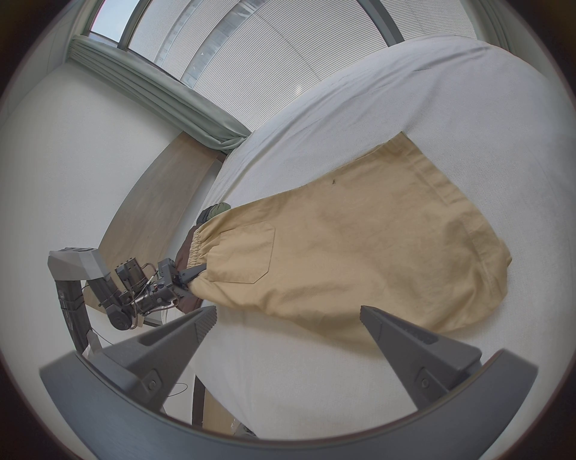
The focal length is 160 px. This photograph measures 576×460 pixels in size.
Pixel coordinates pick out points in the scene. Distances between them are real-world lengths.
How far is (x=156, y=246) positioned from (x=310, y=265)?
1004 mm

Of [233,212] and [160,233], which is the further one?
[160,233]

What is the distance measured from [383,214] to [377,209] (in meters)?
0.012

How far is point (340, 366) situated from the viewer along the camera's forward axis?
0.128 metres

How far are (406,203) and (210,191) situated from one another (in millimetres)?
1112

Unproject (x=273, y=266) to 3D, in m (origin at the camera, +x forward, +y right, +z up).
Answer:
(0.221, -0.021, -0.052)

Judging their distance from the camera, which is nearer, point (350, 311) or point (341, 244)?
point (350, 311)

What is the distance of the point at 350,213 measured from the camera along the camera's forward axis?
20.0 centimetres

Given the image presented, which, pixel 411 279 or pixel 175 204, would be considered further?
pixel 175 204

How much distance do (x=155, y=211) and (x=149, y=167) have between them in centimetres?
34.4

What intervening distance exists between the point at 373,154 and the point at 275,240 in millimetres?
209

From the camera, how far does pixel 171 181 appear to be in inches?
36.20

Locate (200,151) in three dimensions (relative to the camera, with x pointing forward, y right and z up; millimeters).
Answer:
(1135, -741, 671)

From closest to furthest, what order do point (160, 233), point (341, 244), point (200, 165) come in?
point (341, 244) → point (160, 233) → point (200, 165)

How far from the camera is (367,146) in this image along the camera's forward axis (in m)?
0.242

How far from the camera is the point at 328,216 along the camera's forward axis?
22.3 cm

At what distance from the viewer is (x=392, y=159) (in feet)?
0.624

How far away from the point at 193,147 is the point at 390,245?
149.0cm

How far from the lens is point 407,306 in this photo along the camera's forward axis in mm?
116

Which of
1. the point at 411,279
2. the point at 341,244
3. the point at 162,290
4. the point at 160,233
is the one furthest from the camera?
the point at 160,233

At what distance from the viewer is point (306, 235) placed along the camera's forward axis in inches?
8.97

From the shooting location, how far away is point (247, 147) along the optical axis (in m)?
0.927

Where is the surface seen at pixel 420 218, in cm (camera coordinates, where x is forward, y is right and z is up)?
(14.1, 14.9, 1.4)
